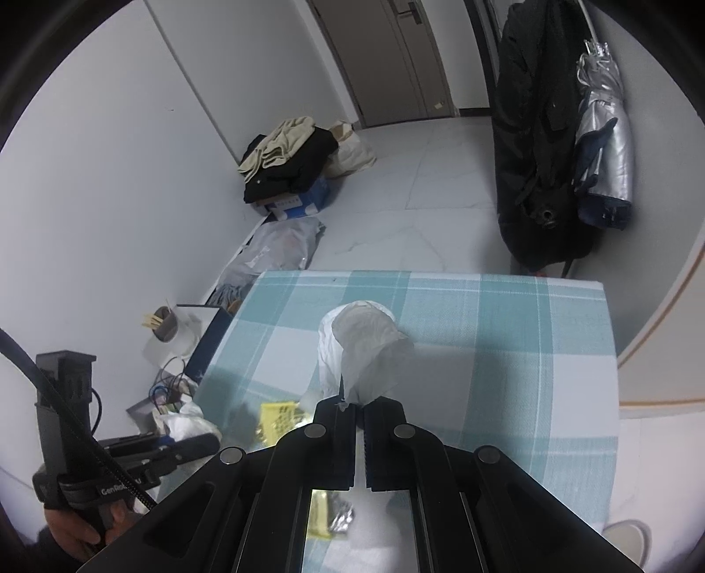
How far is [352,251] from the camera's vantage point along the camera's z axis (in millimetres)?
1031

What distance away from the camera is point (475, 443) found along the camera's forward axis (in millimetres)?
172

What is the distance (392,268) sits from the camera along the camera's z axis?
2.978 ft

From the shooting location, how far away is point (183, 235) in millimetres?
919

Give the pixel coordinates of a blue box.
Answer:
[291, 199]

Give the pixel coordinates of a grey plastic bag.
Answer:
(278, 247)

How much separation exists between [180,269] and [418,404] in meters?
1.093

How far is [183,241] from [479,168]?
1398 mm

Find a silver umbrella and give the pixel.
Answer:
[604, 132]

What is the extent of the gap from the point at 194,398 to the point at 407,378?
0.870 ft

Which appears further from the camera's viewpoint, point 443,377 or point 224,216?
point 224,216

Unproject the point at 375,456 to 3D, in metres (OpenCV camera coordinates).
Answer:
(0.004, 0.045, 0.073)

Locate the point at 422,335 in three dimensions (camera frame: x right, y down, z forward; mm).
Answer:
(56, 26, 241)

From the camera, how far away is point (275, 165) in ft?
3.217

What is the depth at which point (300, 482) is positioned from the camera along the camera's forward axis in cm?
5.7

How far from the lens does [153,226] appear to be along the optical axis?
790 mm

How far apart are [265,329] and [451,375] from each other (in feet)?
0.717

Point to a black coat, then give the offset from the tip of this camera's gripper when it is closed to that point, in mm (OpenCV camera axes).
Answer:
(533, 132), offset (207, -245, 97)

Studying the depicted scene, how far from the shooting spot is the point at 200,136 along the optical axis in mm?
874

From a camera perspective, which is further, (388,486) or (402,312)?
(402,312)

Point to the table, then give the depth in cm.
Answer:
(507, 335), 21.1 cm

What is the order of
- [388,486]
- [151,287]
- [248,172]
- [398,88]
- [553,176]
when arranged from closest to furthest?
[388,486] < [553,176] < [151,287] < [248,172] < [398,88]
